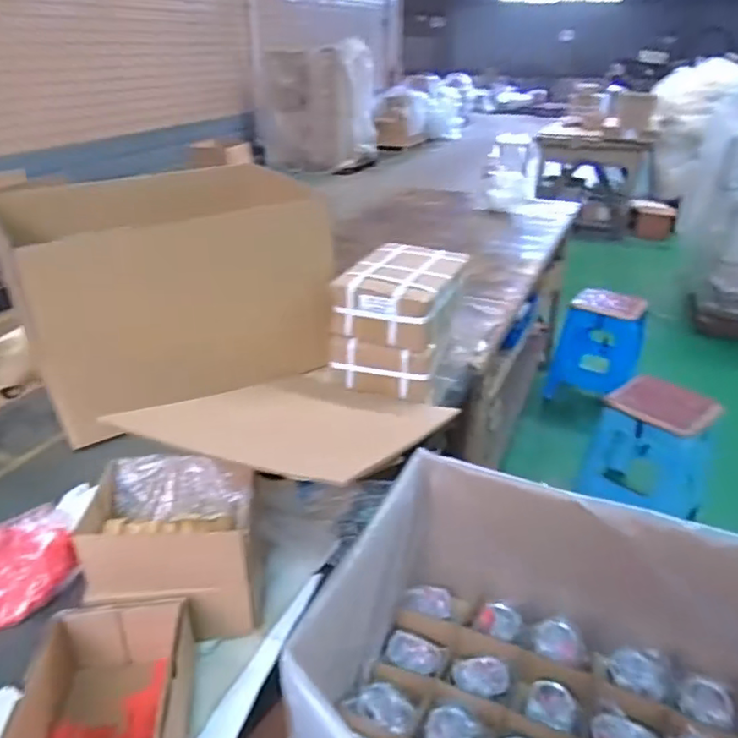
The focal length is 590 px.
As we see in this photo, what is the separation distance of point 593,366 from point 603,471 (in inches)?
24.46

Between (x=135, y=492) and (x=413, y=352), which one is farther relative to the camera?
(x=413, y=352)

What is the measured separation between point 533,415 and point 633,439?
0.535m

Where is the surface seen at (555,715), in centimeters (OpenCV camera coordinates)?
(25.1, 46.6, 78.0)

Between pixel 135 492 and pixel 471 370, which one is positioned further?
pixel 471 370

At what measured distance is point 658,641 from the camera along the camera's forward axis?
83.8cm

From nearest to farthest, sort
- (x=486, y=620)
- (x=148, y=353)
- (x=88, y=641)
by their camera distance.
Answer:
(x=88, y=641)
(x=486, y=620)
(x=148, y=353)

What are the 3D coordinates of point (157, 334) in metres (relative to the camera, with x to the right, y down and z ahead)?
(-0.415, -0.068, 1.146)

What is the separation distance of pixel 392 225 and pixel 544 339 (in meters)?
0.868

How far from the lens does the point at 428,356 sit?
118.2cm

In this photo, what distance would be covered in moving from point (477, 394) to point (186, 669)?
3.201ft

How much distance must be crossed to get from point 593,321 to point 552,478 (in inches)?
29.09

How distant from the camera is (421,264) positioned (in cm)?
130.3

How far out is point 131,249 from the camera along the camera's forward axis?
1.083 metres

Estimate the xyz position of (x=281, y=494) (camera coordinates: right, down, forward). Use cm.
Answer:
(-14.5, 20.8, 96.8)

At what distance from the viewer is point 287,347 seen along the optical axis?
1.252 metres

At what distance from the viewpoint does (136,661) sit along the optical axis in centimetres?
69.0

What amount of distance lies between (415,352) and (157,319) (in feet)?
1.673

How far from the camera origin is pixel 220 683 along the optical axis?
2.257ft

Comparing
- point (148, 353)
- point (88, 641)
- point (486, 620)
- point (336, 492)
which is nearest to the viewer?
point (88, 641)

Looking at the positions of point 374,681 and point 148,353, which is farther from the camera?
point 148,353

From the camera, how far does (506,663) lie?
82.6cm

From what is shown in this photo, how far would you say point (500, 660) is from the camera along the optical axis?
832mm
